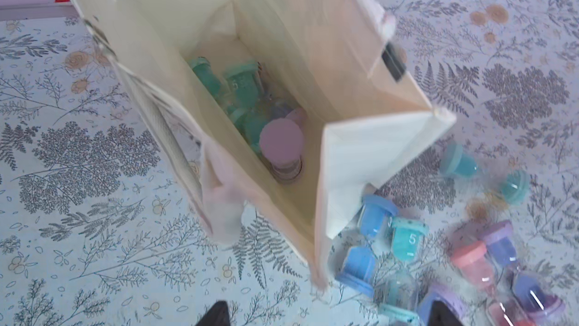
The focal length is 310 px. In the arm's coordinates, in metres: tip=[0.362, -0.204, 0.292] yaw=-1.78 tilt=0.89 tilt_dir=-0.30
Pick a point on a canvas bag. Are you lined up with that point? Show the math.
Canvas bag: at (168, 7)
Where the gripper would land, going straight down: (305, 291)
Offset right in the picture ≈ -0.143 m
Offset up in the picture ≈ 0.236 m
Picture right, in the arm's axes = (cos(yaw), sin(yaw)) = (cos(-1.78), sin(-1.78)) = (-0.208, -0.978)
Picture up, in the arm's axes = (-sin(yaw), cos(yaw)) = (0.978, -0.208)
Move = offset right * picture right + offset up * picture up = -0.143 * (-0.208, -0.978) + 0.236 * (0.978, -0.208) = (0.261, 0.091) m
Target = tip + move = (0.362, -0.204) + (0.261, 0.091) = (0.623, -0.113) m
Distance to move = sqrt(0.261^2 + 0.091^2) = 0.276 m
Lined up (within 0.02 m)? 0.276 >= 0.02, so no
